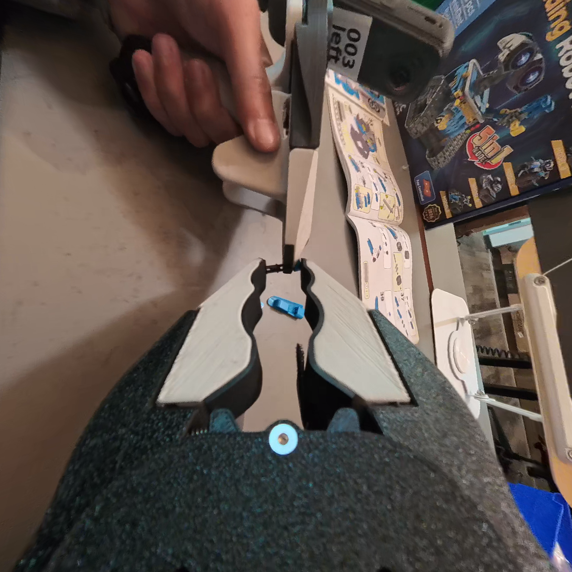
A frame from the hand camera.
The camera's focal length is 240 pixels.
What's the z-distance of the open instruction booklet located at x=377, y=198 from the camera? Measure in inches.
13.1 inches
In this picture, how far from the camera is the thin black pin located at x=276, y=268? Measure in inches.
5.8 inches
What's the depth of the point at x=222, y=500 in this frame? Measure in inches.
1.7 inches
